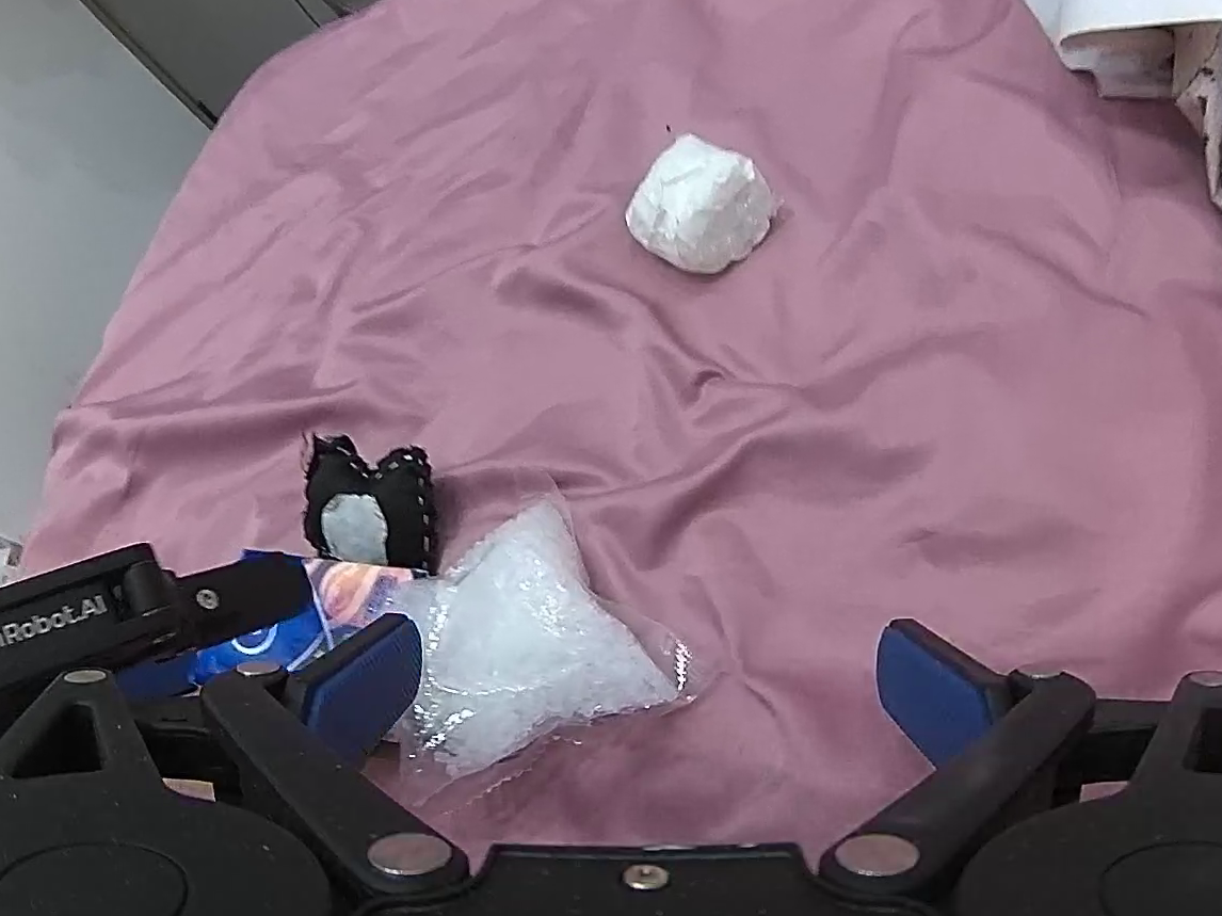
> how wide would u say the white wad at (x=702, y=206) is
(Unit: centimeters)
~4.5 cm
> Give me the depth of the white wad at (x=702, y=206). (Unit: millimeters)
~241 mm
